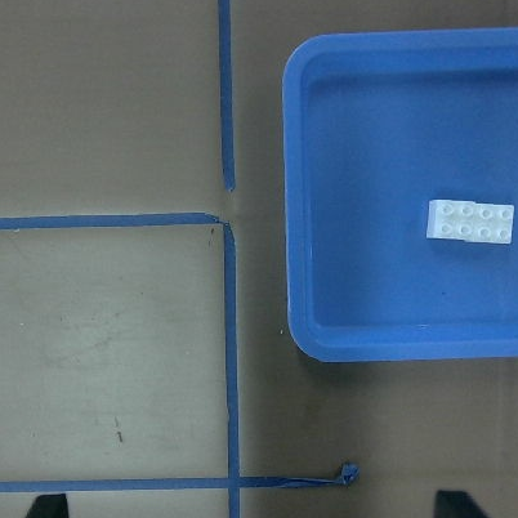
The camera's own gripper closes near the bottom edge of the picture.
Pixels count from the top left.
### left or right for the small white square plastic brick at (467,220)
With respect to the fingers, the small white square plastic brick at (467,220) is located on the right.

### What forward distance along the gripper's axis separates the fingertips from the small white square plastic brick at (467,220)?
In the gripper's forward direction, the gap from the tips to the small white square plastic brick at (467,220) measures 13.7 inches.

